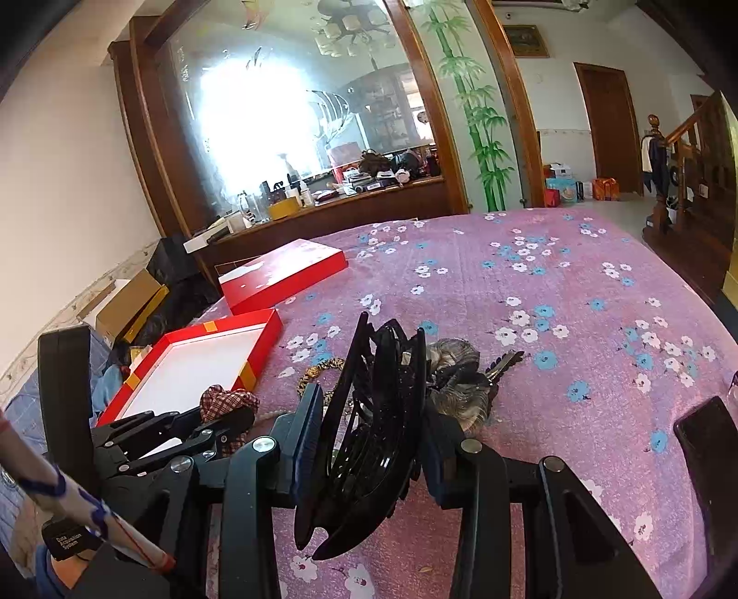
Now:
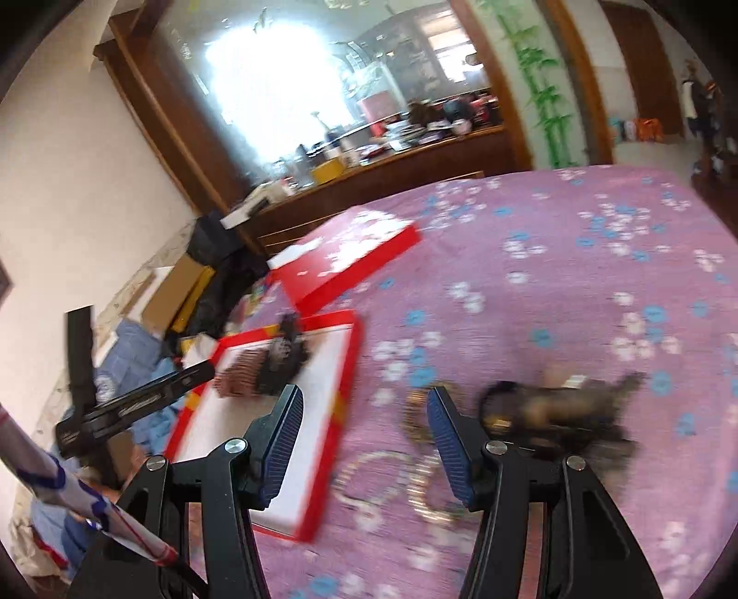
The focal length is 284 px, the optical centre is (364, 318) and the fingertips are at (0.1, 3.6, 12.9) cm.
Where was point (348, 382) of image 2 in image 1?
[262, 364]
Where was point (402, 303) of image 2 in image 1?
[317, 310]
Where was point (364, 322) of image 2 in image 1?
[284, 323]
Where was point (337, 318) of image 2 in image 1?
[261, 315]
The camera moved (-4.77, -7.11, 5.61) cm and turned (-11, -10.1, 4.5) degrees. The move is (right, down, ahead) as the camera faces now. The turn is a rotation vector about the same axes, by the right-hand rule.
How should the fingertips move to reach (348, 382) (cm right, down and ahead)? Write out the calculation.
Match in image 1: (262, 364)
Lens distortion: small
Without the rotation = (262, 364) rotated by (11, 10.1, -4.5) degrees = (318, 314)
Disparity in y = 314 - 382 = -68 px
Pixels from centre = 314 - 318 = -4 px
Depth = (focal length · move down - pixels from centre · move ahead) / disparity = (284 · (-7.11) - (-4) · 5.61) / (-68) = (-2019.24 - (-22.44)) / (-68) = -1996.8 / (-68) = 29.4 cm
Right of the camera = (x - centre x) · depth / focal length = (348 - 364) · 29.4 / 284 = -1.7 cm
Down from the camera = (y - centre y) · depth / focal length = (382 - 318) · 29.4 / 284 = 6.6 cm
From the fingertips = (right, down, depth) - fingertips = (-1.7, 6.6, 29.4) - (0.1, 3.6, 12.9) = (-1.8, 3.0, 16.5) cm
Between the fingers? no
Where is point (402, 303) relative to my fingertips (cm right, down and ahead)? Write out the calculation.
Match in image 1: (317, 310)
Lens distortion: small
Without the rotation = (317, 310) rotated by (11, 10.1, -4.5) degrees = (364, 257)
Disparity in y = 257 - 303 = -46 px
Pixels from centre = 257 - 318 = -61 px
Depth = (focal length · move down - pixels from centre · move ahead) / disparity = (284 · (-7.11) - (-61) · 5.61) / (-46) = (-2019.24 - (-342.21)) / (-46) = -1677.03 / (-46) = 36.5 cm
Right of the camera = (x - centre x) · depth / focal length = (402 - 364) · 36.5 / 284 = 4.9 cm
Down from the camera = (y - centre y) · depth / focal length = (303 - 318) · 36.5 / 284 = -1.9 cm
From the fingertips = (right, down, depth) - fingertips = (4.9, -1.9, 36.5) - (0.1, 3.6, 12.9) = (4.8, -5.5, 23.6) cm
Between the fingers? no
